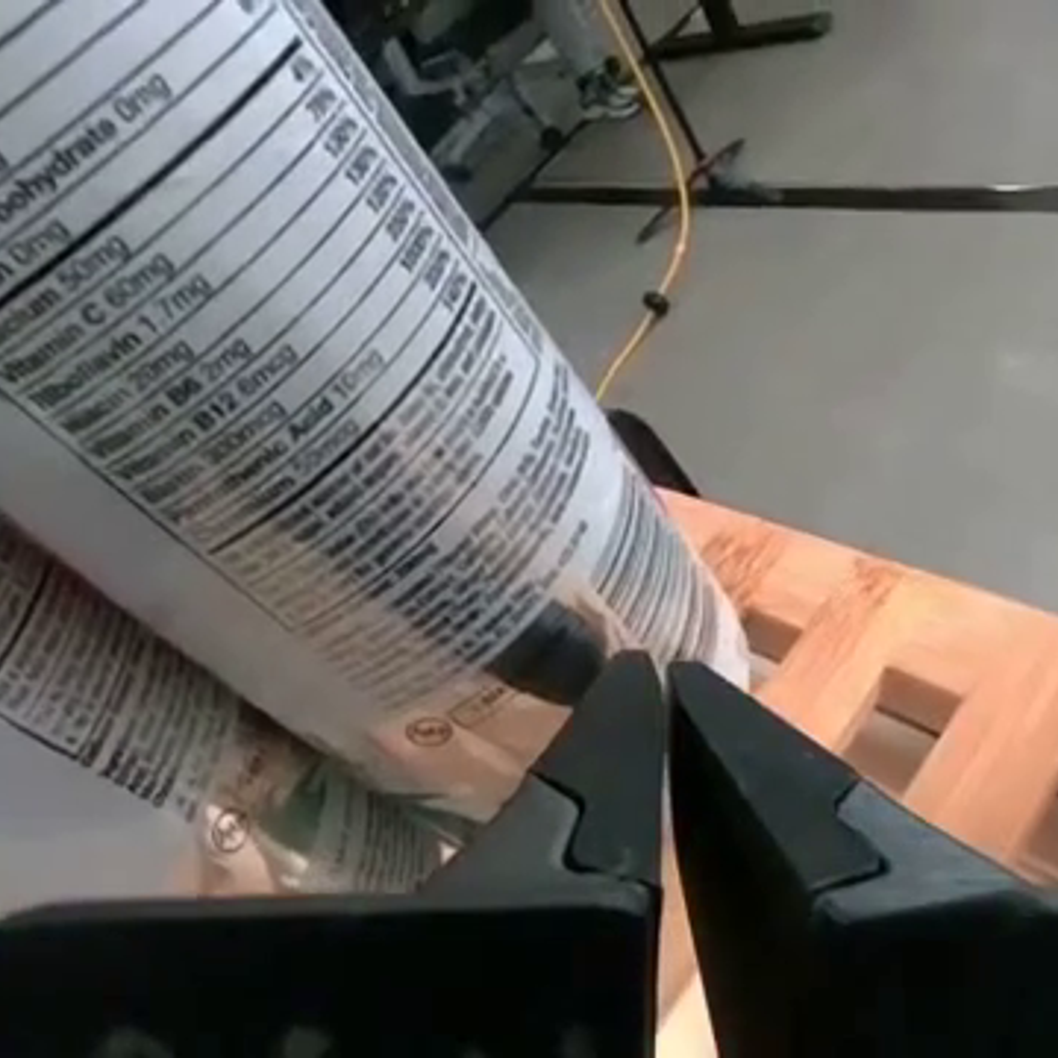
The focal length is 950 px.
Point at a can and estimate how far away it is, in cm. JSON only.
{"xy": [80, 221], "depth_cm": 6.9}
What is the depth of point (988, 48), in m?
2.21
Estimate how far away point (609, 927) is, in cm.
3.5
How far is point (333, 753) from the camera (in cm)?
11.4
